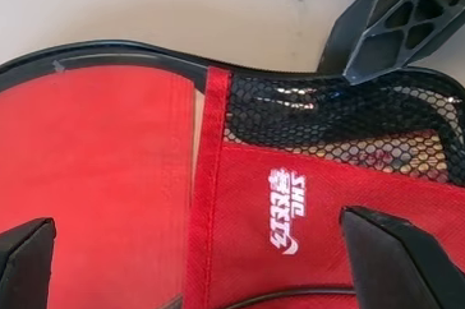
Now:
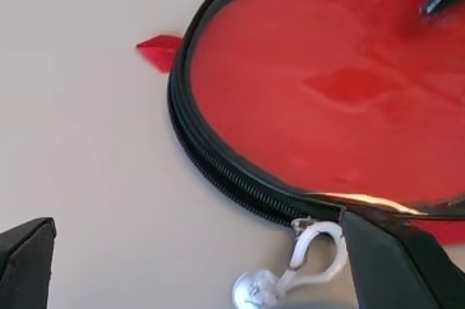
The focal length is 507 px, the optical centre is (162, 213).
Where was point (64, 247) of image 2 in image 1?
out of view
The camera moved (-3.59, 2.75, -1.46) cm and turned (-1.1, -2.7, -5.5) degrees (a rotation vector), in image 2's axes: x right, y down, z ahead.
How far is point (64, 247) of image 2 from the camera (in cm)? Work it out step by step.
Match in image 1: out of view, so can't triangulate
Estimated depth ~ 23.8 cm
